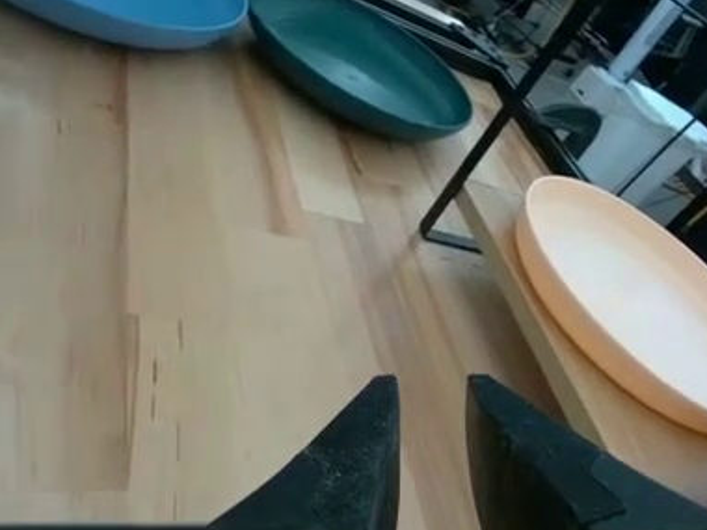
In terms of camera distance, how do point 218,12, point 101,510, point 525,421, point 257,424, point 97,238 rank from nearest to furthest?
point 525,421
point 101,510
point 257,424
point 97,238
point 218,12

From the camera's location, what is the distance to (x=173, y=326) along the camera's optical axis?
246 mm

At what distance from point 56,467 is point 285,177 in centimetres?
21.2

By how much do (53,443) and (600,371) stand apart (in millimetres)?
230

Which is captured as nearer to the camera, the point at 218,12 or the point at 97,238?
the point at 97,238

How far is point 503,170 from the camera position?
20.81 inches

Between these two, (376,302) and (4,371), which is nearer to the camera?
(4,371)

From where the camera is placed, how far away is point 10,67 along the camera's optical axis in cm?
31.3

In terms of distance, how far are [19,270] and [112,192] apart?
0.065 m

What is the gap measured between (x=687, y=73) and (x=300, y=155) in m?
4.910

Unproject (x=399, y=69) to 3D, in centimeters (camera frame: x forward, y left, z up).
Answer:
(52.4, -4.0, 16.7)

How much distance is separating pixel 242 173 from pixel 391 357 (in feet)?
0.440

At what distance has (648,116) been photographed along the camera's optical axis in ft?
8.109

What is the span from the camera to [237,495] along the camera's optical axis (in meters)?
0.207

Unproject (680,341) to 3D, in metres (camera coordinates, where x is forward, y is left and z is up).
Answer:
(0.323, -0.181, -0.042)

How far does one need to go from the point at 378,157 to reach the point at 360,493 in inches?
15.11

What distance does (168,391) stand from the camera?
8.82 inches

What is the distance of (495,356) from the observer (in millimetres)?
333

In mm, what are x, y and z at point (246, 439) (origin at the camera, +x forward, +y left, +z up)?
(224, 40, -65)

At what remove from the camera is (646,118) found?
2.472 m

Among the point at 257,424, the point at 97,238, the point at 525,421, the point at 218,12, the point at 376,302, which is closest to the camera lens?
the point at 525,421

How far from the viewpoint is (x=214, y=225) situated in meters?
0.301

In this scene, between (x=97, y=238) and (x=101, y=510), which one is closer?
(x=101, y=510)
